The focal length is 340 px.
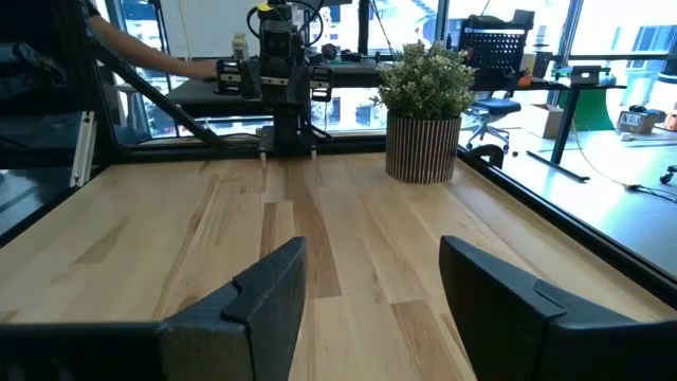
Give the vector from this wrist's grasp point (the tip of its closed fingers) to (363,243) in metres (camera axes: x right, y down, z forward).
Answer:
(0.013, 0.048, 0.332)

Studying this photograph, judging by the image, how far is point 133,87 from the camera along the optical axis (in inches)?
26.12

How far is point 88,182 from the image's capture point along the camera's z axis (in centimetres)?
61.3

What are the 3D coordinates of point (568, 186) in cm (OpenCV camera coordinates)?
(177.2, -4.2, 270.2)

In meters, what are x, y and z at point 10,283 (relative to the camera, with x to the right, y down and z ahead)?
(-0.360, 0.098, 0.364)

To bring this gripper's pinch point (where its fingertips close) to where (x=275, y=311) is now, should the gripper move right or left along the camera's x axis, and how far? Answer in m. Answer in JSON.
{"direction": "left", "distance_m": 0.025}

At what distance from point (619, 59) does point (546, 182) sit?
6.762 feet

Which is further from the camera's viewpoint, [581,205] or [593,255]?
[581,205]

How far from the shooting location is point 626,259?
38.8 centimetres

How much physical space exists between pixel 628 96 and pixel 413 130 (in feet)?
14.796

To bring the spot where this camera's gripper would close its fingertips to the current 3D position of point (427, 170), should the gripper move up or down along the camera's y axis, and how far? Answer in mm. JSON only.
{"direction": "up", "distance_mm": 56}

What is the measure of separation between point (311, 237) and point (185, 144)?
0.472m

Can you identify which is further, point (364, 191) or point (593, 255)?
point (364, 191)

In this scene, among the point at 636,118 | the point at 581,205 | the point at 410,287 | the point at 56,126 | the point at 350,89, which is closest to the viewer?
the point at 410,287

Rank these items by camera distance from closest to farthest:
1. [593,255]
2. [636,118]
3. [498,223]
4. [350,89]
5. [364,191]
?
1. [593,255]
2. [498,223]
3. [364,191]
4. [350,89]
5. [636,118]

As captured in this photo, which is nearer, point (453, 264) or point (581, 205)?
point (453, 264)

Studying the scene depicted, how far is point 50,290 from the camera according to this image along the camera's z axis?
13.96 inches

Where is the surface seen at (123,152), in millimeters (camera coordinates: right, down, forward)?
(-458, -81, 700)

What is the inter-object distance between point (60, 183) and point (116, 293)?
399 mm

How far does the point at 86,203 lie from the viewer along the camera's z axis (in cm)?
53.8

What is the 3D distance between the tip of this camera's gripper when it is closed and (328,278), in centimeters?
28.0

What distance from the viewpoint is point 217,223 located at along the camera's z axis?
0.483m

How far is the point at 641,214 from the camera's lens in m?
2.290

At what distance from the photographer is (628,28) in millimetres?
3626

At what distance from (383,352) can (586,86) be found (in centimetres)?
286.4

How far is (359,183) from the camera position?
618 mm

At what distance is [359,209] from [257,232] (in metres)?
0.158
